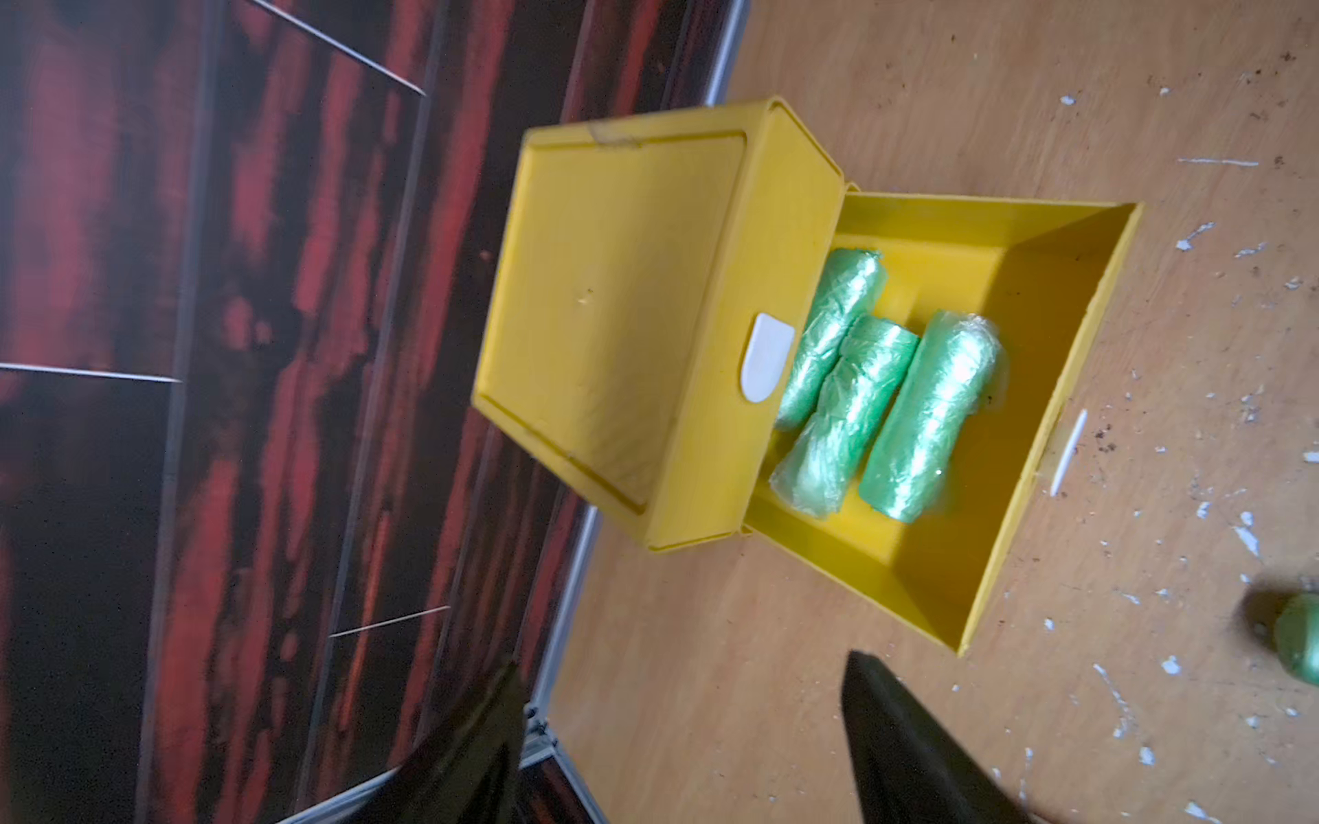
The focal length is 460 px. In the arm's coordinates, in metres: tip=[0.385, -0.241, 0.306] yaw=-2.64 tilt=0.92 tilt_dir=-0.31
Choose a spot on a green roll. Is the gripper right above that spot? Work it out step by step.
Green roll: at (813, 476)
Going straight down, the gripper lands at: (971, 547)
Gap right in the picture: about -0.052 m
Gap up in the picture: about 0.043 m
Picture right, in the arm's axes = (cos(yaw), sin(yaw)) = (cos(-2.64), sin(-2.64)) = (-0.877, -0.481)
Picture up, in the arm's axes = (-sin(yaw), cos(yaw)) = (0.481, -0.877)
Move = gap right * picture right + gap up * picture up = -0.052 * (-0.877, -0.481) + 0.043 * (0.481, -0.877) = (0.066, -0.013) m
Target = tip + move = (0.385, -0.241) + (0.066, -0.013) = (0.451, -0.254) m
Length of the move = sqrt(0.066^2 + (-0.013)^2) = 0.067 m
Lined up (within 0.02 m)? 0.067 >= 0.02, so no
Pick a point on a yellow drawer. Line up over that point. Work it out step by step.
Yellow drawer: at (680, 218)
Going straight down, the gripper lands at: (971, 547)
Gap right in the picture: about -0.057 m
Gap up in the picture: about 0.148 m
Picture right, in the arm's axes = (cos(yaw), sin(yaw)) = (cos(-2.64), sin(-2.64)) = (-0.877, -0.481)
Picture up, in the arm's axes = (-sin(yaw), cos(yaw)) = (0.481, -0.877)
Move = gap right * picture right + gap up * picture up = -0.057 * (-0.877, -0.481) + 0.148 * (0.481, -0.877) = (0.121, -0.102) m
Target = tip + move = (0.385, -0.241) + (0.121, -0.102) = (0.506, -0.343) m
Length of the move = sqrt(0.121^2 + (-0.102)^2) = 0.158 m
Lined up before moving (within 0.02 m)? 0.158 >= 0.02, so no
